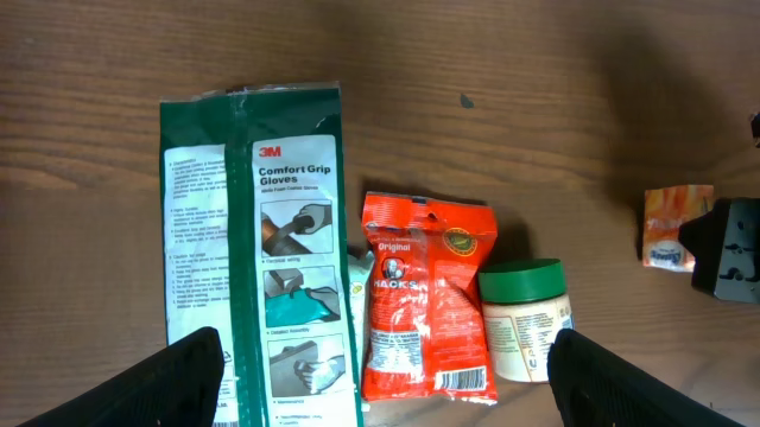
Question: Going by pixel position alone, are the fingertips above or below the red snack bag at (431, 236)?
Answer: below

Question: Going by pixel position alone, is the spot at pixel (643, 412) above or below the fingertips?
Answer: below

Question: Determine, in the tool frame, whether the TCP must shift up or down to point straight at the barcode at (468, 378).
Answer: down

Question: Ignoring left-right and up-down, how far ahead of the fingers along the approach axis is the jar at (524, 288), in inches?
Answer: 6.2

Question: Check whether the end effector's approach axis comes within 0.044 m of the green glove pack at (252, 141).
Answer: no

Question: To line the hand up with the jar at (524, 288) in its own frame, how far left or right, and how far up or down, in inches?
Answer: right: 4.1, down: 4.0

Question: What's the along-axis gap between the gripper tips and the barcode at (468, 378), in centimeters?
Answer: 14.1

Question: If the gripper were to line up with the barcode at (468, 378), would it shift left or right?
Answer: right

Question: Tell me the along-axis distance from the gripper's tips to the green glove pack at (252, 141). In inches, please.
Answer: 8.0

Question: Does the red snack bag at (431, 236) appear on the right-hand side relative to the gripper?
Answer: yes

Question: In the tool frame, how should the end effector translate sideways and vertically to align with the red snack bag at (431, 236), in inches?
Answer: right: 1.5, down: 3.0

